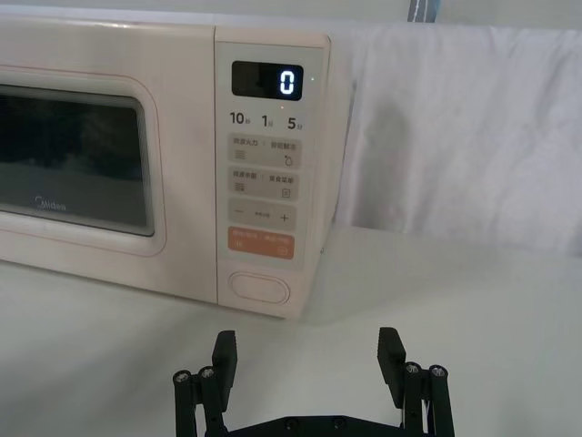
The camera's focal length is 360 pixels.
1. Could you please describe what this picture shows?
A pale Midea microwave with a lit display and a control panel stands on a white surface in front of a white cloth, with a black two-fingered gripper at the bottom of the view.
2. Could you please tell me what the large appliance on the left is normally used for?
It is a microwave oven, normally used for heating or cooking food.
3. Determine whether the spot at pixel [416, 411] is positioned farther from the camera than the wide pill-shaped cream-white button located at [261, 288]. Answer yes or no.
no
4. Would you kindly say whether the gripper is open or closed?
The gripper is open, with its two fingers spread apart.
